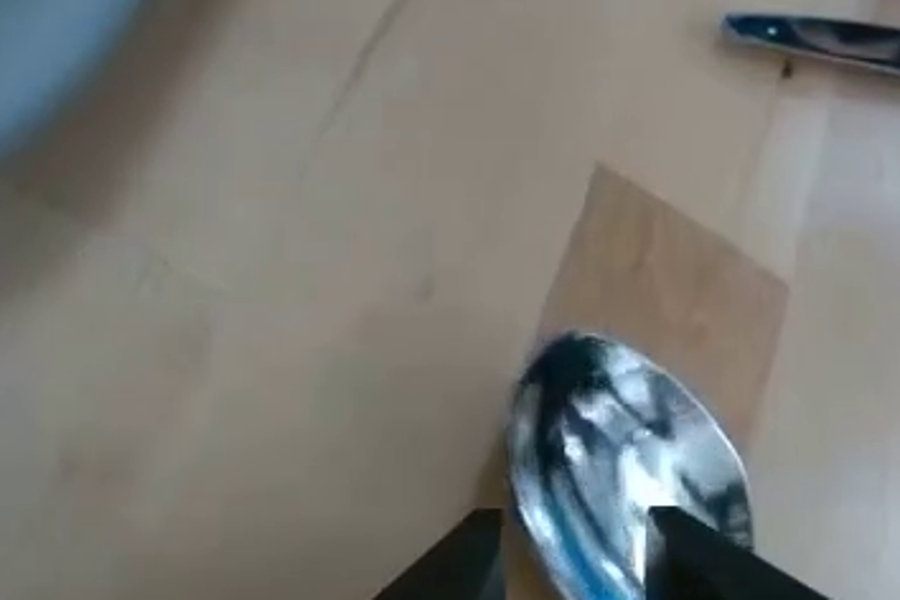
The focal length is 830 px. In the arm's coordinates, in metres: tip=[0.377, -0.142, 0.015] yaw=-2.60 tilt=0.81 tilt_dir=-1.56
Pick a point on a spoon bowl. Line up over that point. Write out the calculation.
Spoon bowl: at (626, 466)
Going straight down, the gripper lands at: (549, 555)
Gap right in the image ~ 0.013 m
Gap up in the image ~ 0.014 m
Image right, in the arm's axes = (cos(yaw), sin(yaw)) = (cos(-2.60), sin(-2.60)) = (-0.857, -0.516)
Image up, in the arm's axes = (-sin(yaw), cos(yaw)) = (0.516, -0.857)
Move = gap right * image right + gap up * image up = 0.013 * (-0.857, -0.516) + 0.014 * (0.516, -0.857) = (-0.004, -0.019) m
New position = tip + move = (0.377, -0.142) + (-0.004, -0.019) = (0.373, -0.161) m
Length of the move = sqrt((-0.004)**2 + (-0.019)**2) = 0.019 m
Lined up before the move (within 0.02 m)? 0.019 < 0.02, so yes
